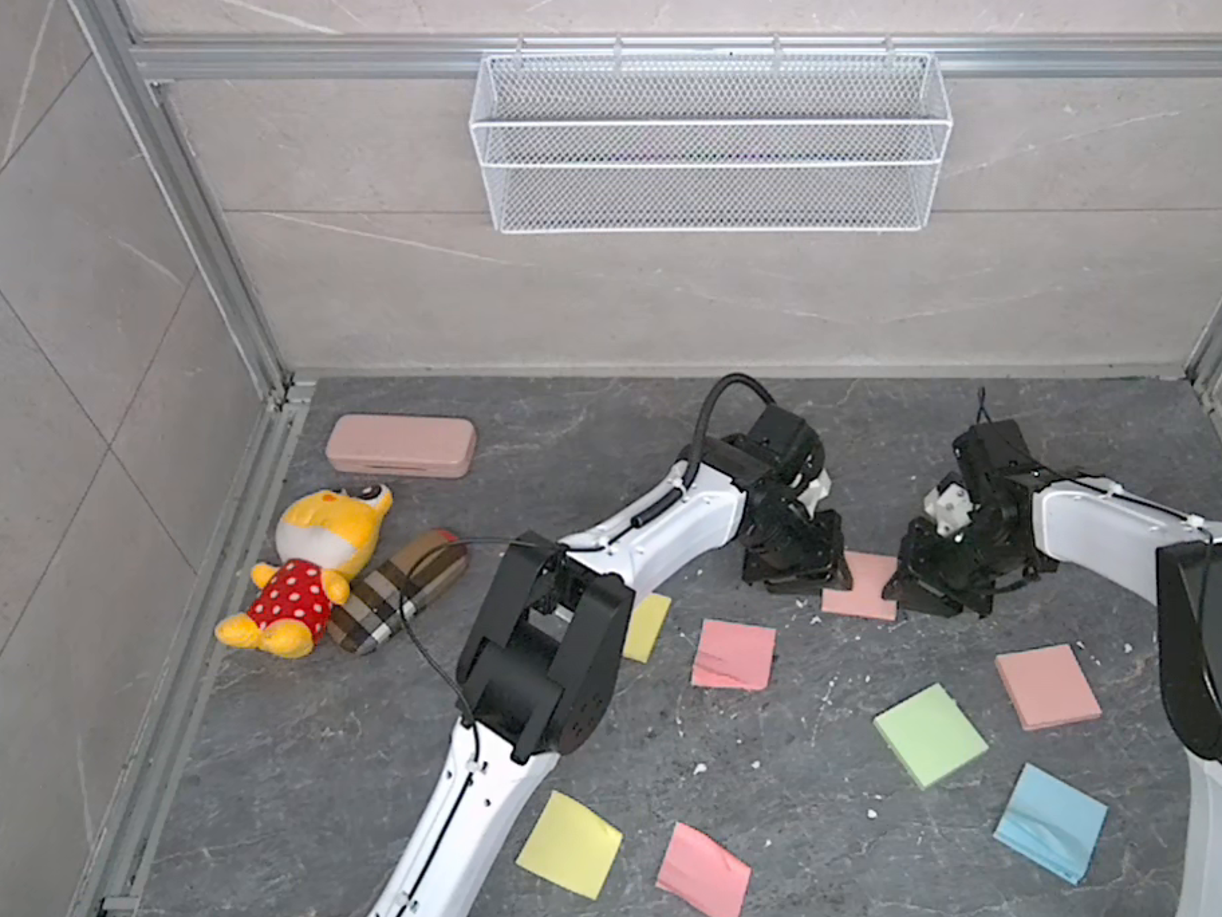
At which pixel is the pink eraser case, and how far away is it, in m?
(436, 447), 1.126 m
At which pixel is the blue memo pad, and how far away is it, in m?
(1059, 826), 0.867 m
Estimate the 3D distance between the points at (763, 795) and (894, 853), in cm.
12.5
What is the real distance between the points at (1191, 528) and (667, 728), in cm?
51.3
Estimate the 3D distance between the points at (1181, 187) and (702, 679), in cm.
74.4
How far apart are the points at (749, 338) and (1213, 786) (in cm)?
75.9
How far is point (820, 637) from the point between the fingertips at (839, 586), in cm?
5.8
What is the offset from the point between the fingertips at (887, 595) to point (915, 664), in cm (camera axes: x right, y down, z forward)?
2.0, 6.2, -4.2
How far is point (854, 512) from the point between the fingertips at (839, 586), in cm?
10.6
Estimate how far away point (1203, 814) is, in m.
0.614
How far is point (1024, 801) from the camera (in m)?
0.884
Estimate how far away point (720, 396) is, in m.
0.893
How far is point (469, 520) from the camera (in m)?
1.092
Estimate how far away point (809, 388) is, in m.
1.229
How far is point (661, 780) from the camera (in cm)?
90.3
